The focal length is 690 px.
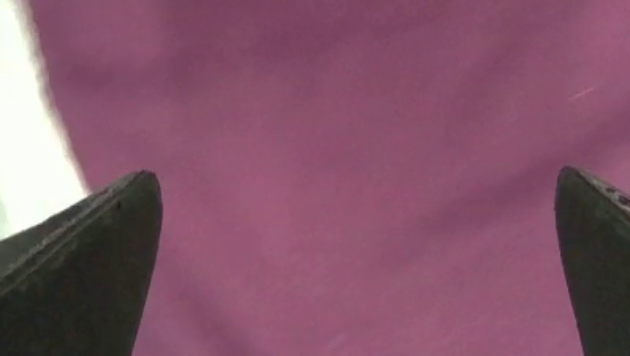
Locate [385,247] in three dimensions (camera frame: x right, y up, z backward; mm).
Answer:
(30, -28, -286)

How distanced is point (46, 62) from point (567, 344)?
0.244 meters

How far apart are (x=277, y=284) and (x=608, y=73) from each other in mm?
158

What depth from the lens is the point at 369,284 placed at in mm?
292

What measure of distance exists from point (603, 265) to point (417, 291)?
17.9 centimetres

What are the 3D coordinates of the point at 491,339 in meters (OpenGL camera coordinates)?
(0.077, -0.069, -0.299)

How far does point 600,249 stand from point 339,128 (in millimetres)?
158

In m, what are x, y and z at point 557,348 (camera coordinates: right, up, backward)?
(0.106, -0.074, -0.300)

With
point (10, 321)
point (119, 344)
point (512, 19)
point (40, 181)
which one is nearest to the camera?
point (10, 321)

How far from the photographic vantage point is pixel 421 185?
275 millimetres

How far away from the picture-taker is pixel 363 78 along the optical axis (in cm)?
26.0

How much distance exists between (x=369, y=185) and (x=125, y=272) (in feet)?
0.512

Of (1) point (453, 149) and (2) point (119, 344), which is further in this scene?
(1) point (453, 149)

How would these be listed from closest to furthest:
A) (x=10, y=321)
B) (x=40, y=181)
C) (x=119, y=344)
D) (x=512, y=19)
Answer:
(x=10, y=321) → (x=119, y=344) → (x=512, y=19) → (x=40, y=181)

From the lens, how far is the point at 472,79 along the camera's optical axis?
25.8 centimetres

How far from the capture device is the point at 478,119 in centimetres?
26.4

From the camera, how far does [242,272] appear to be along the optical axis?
11.52 inches

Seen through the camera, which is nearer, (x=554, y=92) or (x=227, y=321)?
(x=554, y=92)

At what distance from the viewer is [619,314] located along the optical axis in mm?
111

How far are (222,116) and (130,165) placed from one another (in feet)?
0.139

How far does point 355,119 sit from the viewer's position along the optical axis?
26.6 centimetres

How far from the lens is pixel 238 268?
11.49 inches

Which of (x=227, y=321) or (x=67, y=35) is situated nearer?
(x=67, y=35)
